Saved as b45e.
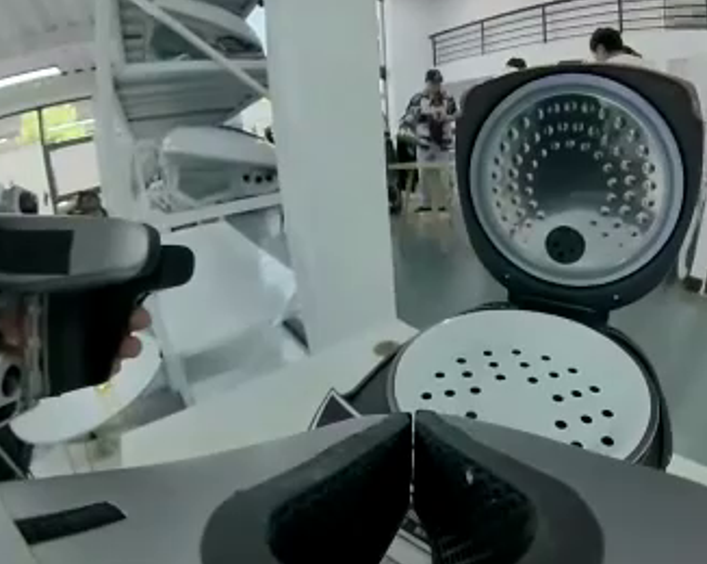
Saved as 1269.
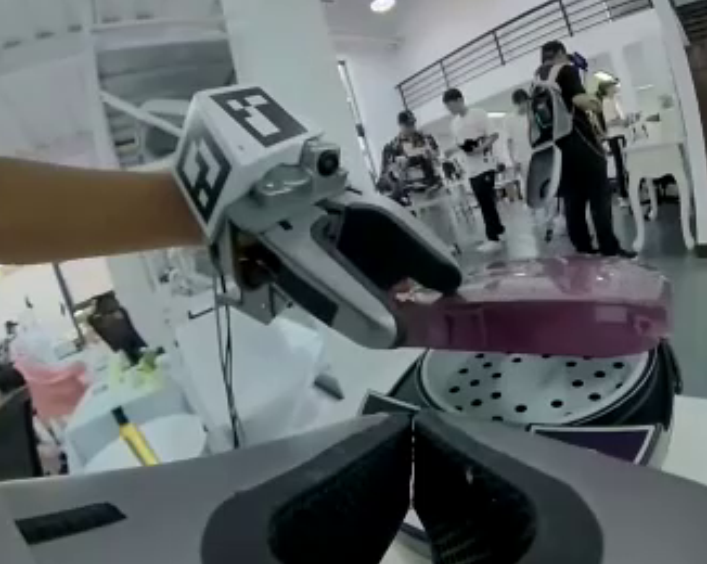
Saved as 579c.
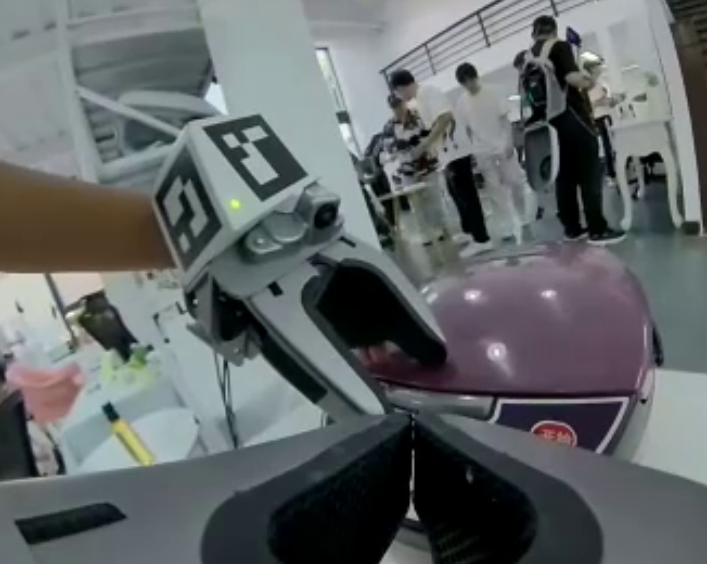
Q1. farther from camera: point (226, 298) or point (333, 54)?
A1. Probably point (333, 54).

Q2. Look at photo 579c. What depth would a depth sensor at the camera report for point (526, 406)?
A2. Depth: 16.3 cm.

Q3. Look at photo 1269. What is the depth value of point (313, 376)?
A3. It's roughly 119.5 cm from the lens.

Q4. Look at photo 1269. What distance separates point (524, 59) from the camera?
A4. 488.7 cm, roughly.

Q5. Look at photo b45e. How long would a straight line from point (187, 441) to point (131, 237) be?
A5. 48.5 cm or so.

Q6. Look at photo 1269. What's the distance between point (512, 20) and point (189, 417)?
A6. The distance is about 744.9 cm.

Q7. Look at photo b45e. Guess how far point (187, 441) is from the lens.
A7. The depth is 50.1 cm.

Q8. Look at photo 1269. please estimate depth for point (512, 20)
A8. 466.7 cm.

